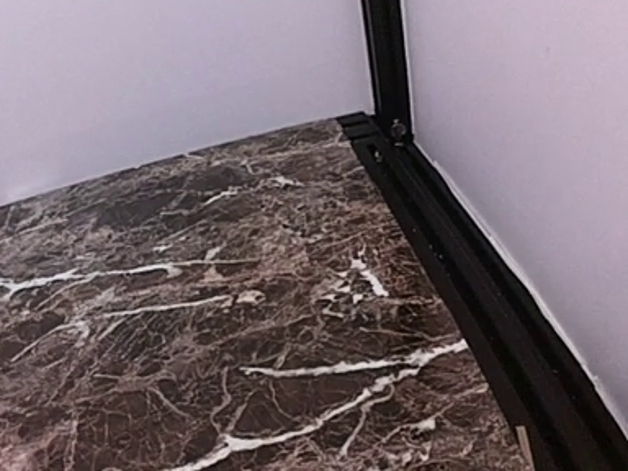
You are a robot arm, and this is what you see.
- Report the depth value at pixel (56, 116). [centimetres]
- 48.7 centimetres
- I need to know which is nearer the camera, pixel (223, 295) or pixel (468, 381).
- pixel (468, 381)
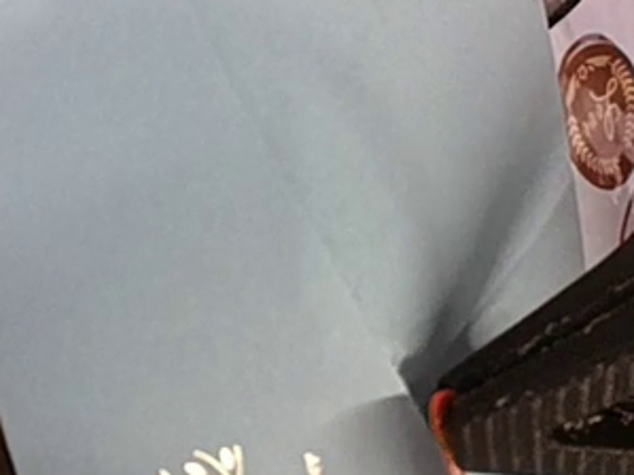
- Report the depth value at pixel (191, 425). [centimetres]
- 8.8 centimetres
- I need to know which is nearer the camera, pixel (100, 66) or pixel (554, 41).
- pixel (100, 66)
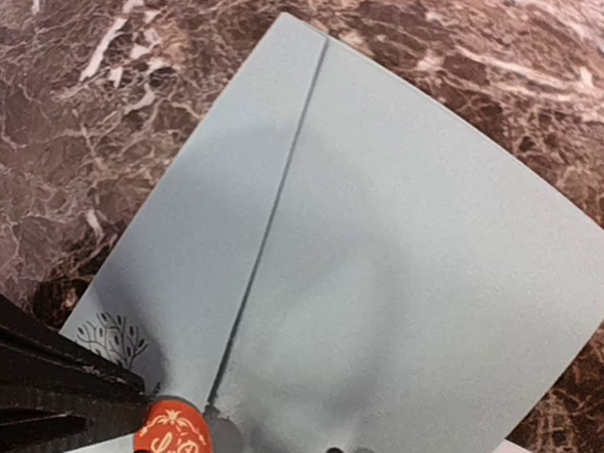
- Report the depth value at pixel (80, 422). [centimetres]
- 10.3 centimetres
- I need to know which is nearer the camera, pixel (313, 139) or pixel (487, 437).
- pixel (487, 437)
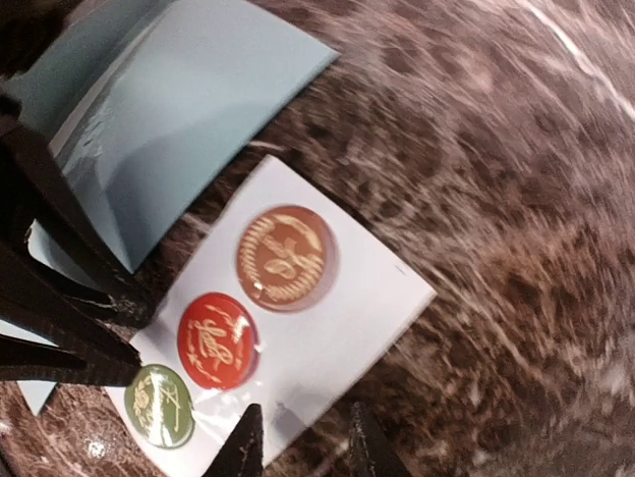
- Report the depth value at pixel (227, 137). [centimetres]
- 11.6 centimetres
